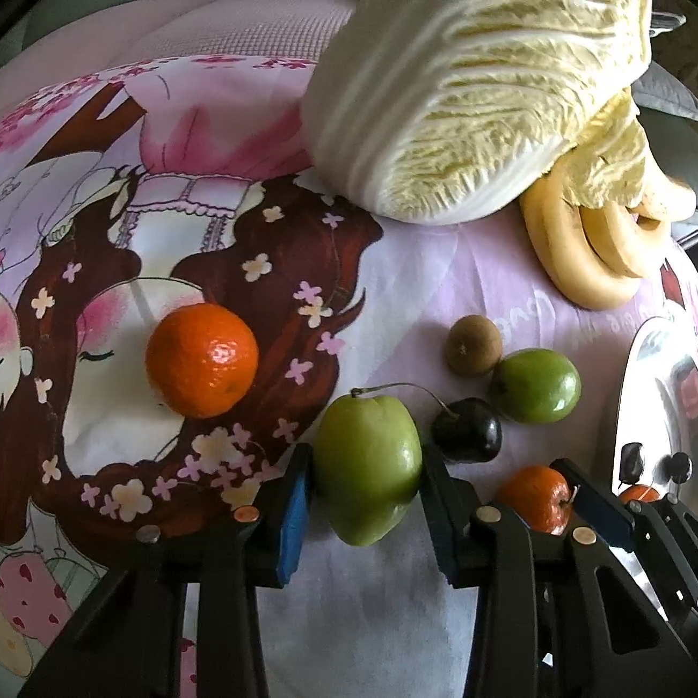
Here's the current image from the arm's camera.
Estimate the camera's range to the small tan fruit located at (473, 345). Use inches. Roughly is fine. 5 inches
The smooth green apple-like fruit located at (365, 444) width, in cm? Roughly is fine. 4 centimetres
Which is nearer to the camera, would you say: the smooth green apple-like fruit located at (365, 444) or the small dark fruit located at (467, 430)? the smooth green apple-like fruit
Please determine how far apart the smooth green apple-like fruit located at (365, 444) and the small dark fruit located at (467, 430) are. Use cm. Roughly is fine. 5 centimetres
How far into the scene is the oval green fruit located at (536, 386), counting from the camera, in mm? 128 millimetres
